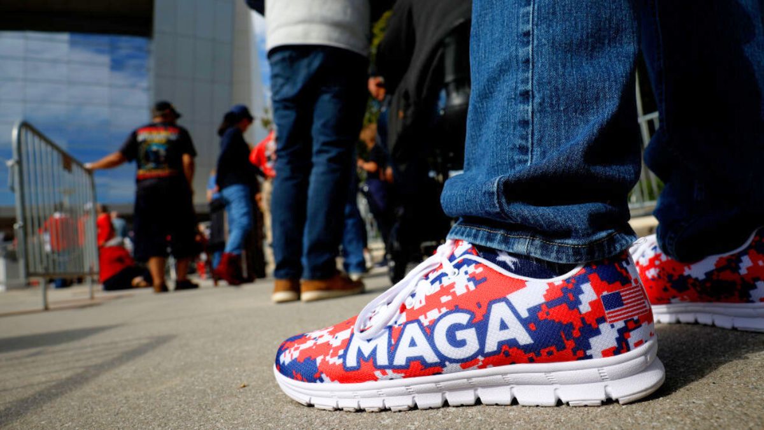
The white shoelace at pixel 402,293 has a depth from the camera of 52 cm.
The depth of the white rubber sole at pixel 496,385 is 48 cm.
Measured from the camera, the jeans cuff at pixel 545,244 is 47 cm away.
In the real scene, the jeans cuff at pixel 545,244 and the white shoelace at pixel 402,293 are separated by 13 cm, point to point.
